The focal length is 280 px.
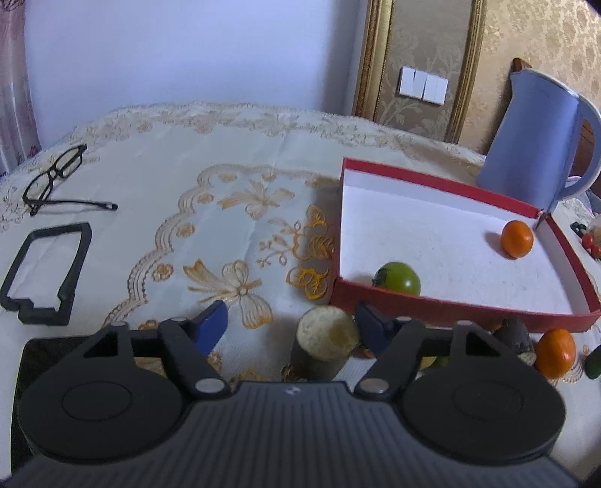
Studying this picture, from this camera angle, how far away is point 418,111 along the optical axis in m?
0.773

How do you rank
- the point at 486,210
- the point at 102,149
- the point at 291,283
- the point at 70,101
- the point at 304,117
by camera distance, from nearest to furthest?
the point at 291,283 < the point at 486,210 < the point at 102,149 < the point at 304,117 < the point at 70,101

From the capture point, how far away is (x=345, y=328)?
5.65 inches

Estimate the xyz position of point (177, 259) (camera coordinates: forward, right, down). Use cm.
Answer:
(21.0, -9.2, 1.8)

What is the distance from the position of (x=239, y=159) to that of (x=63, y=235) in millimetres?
238

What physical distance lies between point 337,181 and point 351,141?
0.508ft

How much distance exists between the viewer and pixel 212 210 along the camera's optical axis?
0.865ft

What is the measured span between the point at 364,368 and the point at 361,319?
0.043 m

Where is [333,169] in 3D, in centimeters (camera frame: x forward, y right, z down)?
(35.7, 5.3, -8.8)

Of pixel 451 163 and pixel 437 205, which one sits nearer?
pixel 437 205

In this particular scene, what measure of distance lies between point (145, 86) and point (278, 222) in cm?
83.0

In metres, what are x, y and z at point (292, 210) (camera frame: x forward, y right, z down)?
(0.275, 0.000, -0.027)

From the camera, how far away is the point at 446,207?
308 mm

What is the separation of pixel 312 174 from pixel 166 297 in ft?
0.749

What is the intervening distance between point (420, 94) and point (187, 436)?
94.1 centimetres

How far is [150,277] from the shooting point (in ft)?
0.636

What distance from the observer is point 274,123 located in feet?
1.587

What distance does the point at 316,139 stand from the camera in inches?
17.25

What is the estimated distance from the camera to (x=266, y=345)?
0.164 meters

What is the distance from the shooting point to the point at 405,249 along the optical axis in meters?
0.244

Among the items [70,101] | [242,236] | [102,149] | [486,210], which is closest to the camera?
[242,236]

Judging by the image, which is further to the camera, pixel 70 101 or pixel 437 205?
pixel 70 101

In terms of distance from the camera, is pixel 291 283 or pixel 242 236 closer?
pixel 291 283
